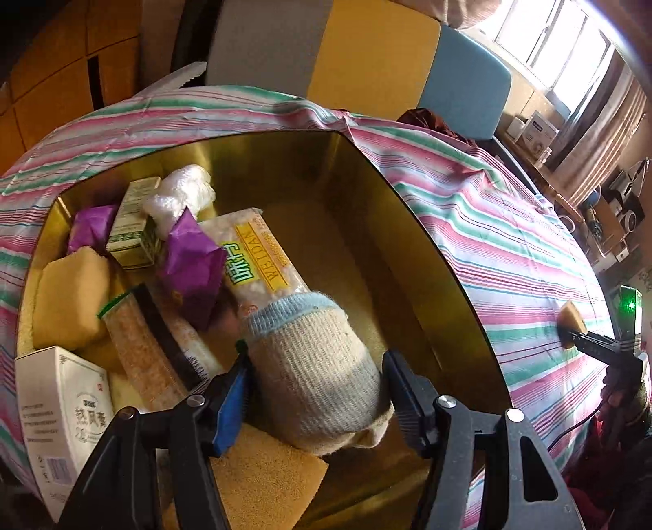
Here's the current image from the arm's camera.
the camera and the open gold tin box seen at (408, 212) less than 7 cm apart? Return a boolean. false
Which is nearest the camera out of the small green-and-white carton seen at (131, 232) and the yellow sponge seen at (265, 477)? the yellow sponge
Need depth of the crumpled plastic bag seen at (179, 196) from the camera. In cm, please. 14.2 cm
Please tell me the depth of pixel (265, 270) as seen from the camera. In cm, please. 14.5 cm
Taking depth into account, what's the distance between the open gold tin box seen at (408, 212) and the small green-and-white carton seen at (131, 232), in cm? 19.0 cm
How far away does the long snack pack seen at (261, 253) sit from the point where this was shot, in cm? 15.2 cm
